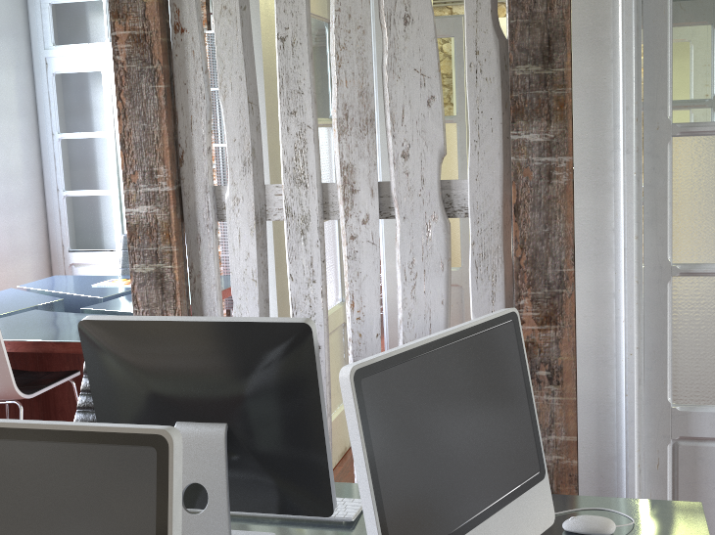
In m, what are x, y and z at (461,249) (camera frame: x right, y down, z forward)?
(0.61, -0.10, 5.04)

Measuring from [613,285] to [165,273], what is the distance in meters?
1.44

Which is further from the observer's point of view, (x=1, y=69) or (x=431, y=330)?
(x=1, y=69)

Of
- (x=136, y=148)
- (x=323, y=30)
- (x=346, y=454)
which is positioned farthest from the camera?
(x=346, y=454)

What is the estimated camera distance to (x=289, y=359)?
1.63 metres

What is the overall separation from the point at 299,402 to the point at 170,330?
0.28 metres

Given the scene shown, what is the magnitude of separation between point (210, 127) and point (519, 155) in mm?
1015

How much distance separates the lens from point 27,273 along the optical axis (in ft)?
21.5

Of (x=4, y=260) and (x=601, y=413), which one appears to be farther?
(x=4, y=260)

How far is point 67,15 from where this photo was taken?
22.4ft

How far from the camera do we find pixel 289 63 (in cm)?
272

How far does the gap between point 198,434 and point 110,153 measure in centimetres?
518

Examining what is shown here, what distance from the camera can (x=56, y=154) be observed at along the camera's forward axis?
663cm

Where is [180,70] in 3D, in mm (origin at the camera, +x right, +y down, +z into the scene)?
(-571, -638, 2822)

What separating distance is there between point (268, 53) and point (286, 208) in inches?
25.1

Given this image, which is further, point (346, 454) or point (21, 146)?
point (21, 146)

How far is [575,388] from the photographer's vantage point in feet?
8.53

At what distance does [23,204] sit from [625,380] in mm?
5176

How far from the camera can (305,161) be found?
9.06ft

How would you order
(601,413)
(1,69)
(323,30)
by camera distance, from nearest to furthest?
(601,413) → (323,30) → (1,69)

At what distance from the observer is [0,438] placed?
111cm

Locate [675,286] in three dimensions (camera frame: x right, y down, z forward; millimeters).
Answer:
(942, 56, 2526)

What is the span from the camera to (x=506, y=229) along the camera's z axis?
2.63 meters
